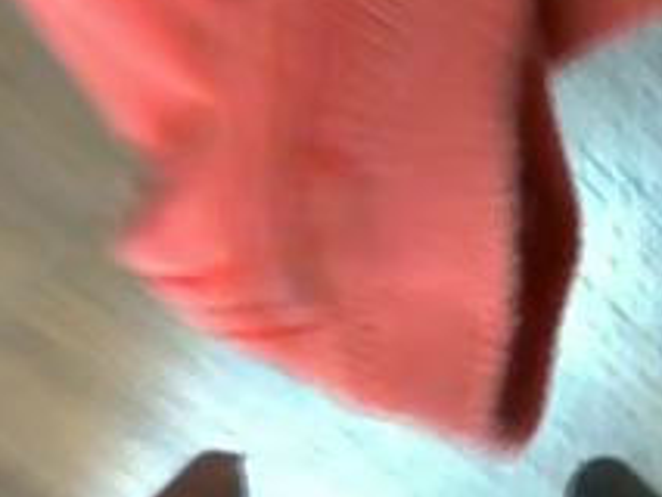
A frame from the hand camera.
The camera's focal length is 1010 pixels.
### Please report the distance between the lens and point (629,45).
11.5 cm

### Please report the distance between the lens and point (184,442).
19.8 cm

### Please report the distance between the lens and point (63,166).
15.7 cm

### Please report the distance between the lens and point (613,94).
12.0 cm

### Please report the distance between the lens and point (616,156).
12.6 cm

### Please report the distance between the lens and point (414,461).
18.1 cm

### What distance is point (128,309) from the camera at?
17.5 cm

